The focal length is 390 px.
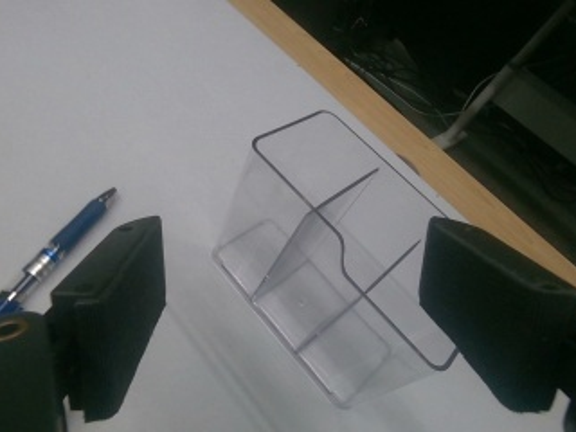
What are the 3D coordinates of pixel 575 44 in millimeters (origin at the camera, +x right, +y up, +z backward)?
(948, 572, -1393)

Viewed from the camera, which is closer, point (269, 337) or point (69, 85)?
point (269, 337)

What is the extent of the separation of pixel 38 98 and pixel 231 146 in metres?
0.152

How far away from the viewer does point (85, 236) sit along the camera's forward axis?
230mm

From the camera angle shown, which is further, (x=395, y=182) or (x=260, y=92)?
(x=260, y=92)

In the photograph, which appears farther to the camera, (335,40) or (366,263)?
(335,40)

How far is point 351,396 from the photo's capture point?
220mm

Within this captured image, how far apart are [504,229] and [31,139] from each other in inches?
17.13

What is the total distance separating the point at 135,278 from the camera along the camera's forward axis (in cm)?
7.3

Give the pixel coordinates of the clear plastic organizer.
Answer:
[328, 270]

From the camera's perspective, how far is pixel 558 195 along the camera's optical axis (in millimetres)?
1840

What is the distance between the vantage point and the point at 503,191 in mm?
1726

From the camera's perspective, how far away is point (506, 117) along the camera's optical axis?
1620 mm

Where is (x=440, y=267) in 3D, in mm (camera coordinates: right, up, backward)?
(35, -12, -95)

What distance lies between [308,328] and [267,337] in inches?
1.36

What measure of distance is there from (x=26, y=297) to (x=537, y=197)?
78.80 inches

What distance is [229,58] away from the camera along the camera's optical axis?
0.395 meters

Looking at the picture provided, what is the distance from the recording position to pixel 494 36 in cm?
151.9
